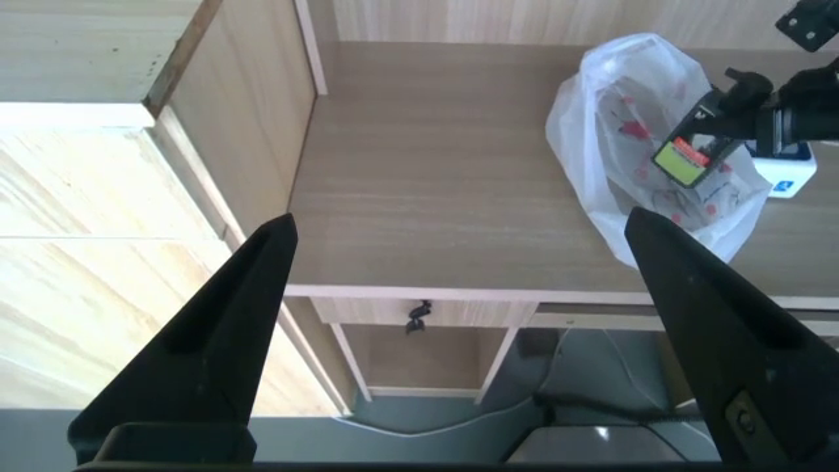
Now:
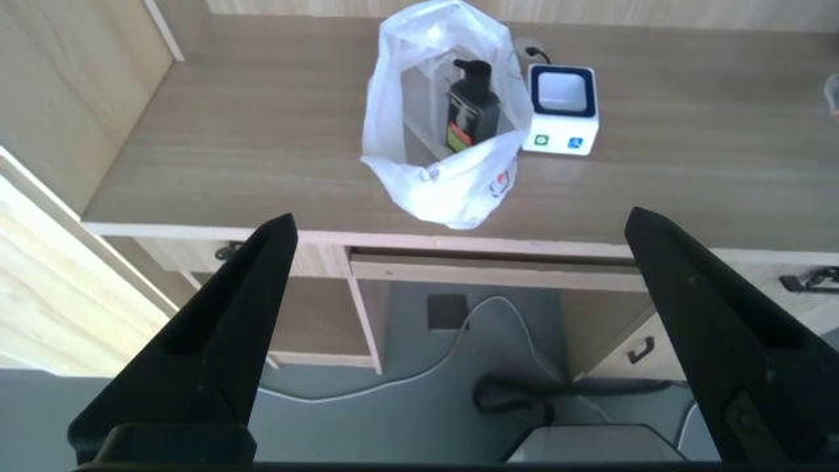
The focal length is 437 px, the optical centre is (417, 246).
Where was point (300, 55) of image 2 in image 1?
[449, 87]
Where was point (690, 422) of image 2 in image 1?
hidden
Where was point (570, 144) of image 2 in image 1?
[777, 188]
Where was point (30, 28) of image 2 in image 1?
[247, 80]
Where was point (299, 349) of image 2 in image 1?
[401, 384]
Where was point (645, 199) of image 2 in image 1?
out of view
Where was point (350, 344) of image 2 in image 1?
[456, 378]
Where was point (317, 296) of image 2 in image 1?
hidden
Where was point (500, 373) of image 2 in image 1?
[600, 401]
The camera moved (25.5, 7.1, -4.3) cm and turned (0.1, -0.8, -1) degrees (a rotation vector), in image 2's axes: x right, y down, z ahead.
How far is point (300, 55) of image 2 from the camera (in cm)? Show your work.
In image 1: (449, 87)
Lens distortion: small
Corrected for the turn = (449, 87) rotated by (-0.1, 0.8, 1) degrees = (458, 88)
Shift in x = 458 - 300 = 158 px
Pixels from centre = 458 - 417 = 41 px
Depth = (focal length * move right - pixels from centre * move ahead) / shift = (437 * 25.5 - 41 * (-4.3)) / 158 = (11143.5 - (-176.3)) / 158 = 11319.8 / 158 = 71.6 cm
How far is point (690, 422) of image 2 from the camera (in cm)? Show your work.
In image 1: hidden, so can't triangulate
Depth by eye: about 108.2 cm
